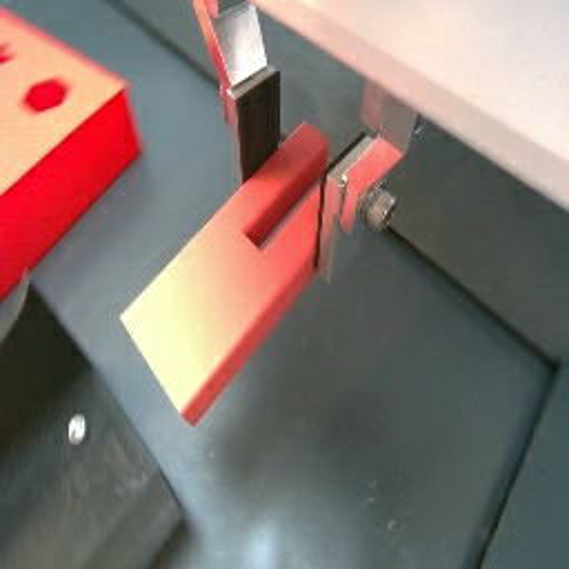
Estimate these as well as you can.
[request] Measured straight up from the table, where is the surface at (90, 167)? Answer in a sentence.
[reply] Its height is 0.9 inches.
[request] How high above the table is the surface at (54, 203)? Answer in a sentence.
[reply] Its height is 0.9 inches.
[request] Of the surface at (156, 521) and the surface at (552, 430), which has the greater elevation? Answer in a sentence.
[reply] The surface at (156, 521) is higher.
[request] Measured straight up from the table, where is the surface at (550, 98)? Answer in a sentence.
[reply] Its height is 7.0 inches.
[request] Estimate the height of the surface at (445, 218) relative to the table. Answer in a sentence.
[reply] Its height is 1.0 inches.
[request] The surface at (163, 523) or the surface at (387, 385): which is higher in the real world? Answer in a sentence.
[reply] The surface at (163, 523) is higher.
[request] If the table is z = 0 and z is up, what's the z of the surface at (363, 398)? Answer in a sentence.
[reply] Its height is 0.0 inches.
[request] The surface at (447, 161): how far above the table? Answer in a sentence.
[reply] Its height is 1.8 inches.
